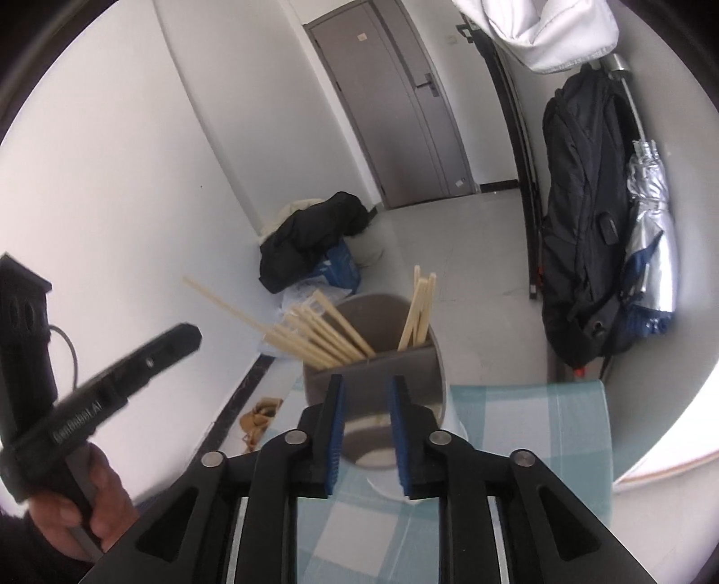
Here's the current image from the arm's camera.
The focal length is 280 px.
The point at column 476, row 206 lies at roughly 182.7 cm from the camera.
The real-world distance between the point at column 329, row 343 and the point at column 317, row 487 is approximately 16.4 cm.
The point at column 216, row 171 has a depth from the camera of 98.5 cm.
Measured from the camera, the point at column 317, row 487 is 6.5 cm away.
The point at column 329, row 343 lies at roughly 22.7 cm from the camera.
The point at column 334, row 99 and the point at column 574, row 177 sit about 234.2 cm from each other.
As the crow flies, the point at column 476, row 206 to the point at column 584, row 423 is 193.6 cm.
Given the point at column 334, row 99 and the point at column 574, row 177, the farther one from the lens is the point at column 334, row 99.
